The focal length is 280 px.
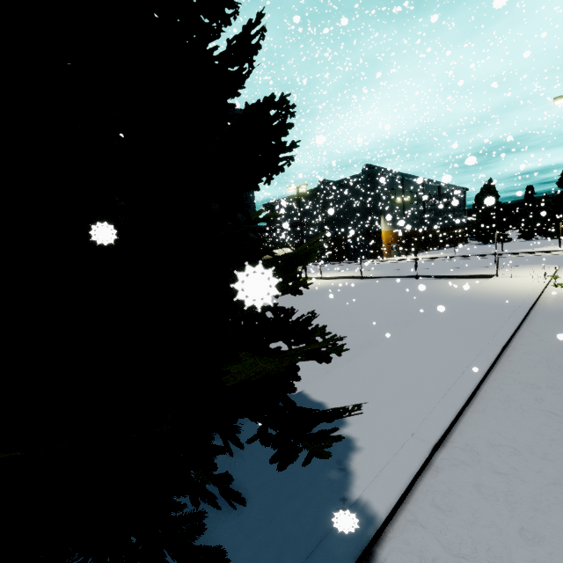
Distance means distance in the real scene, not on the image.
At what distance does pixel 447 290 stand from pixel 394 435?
14637 millimetres

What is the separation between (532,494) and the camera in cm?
348

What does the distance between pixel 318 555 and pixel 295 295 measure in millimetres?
3340

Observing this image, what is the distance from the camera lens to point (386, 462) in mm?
4055

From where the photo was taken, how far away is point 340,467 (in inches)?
159

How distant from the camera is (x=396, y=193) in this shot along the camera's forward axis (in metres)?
54.2

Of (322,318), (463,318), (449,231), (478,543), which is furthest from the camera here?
(449,231)

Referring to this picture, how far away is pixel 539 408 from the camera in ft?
16.8

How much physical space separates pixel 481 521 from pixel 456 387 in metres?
2.89

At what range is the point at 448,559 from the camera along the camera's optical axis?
2891mm

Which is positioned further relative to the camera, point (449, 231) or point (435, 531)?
point (449, 231)

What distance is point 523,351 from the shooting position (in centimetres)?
751

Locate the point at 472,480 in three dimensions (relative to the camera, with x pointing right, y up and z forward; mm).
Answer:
(2562, -2668, 3770)

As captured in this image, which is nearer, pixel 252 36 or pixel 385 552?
pixel 385 552

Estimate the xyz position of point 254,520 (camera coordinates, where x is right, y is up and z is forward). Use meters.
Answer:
(-0.32, -2.88, 3.39)

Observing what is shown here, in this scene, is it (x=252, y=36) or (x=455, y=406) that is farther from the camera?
(x=455, y=406)

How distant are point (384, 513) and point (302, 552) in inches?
41.1

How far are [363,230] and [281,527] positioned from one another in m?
53.1

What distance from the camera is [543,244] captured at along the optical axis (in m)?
45.6

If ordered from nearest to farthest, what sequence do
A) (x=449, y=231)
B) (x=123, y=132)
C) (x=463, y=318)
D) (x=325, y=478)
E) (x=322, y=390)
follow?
(x=325, y=478)
(x=123, y=132)
(x=322, y=390)
(x=463, y=318)
(x=449, y=231)

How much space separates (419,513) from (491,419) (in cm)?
258

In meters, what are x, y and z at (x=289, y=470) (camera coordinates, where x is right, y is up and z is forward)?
(0.12, -2.75, 4.10)

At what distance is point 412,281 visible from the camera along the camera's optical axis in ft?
72.1
